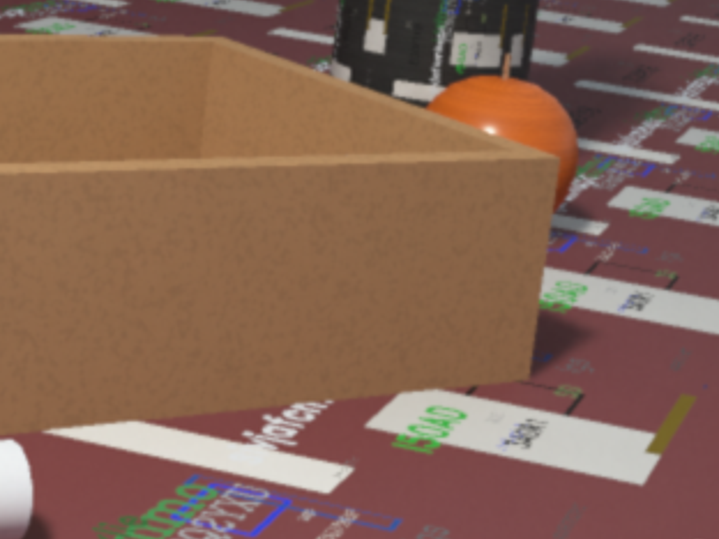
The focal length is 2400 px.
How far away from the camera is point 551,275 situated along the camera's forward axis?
0.93 meters

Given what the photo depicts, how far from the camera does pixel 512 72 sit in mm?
1039

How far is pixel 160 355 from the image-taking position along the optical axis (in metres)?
0.70

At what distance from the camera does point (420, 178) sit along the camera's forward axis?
0.74 metres

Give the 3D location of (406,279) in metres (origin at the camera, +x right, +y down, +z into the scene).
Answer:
(0.015, 0.003, 0.745)

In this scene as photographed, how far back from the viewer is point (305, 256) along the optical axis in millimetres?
718

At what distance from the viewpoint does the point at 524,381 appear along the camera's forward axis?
0.79 meters

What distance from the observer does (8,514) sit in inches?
22.81

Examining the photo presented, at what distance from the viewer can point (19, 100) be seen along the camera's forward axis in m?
0.86

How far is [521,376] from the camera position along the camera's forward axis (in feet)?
2.58
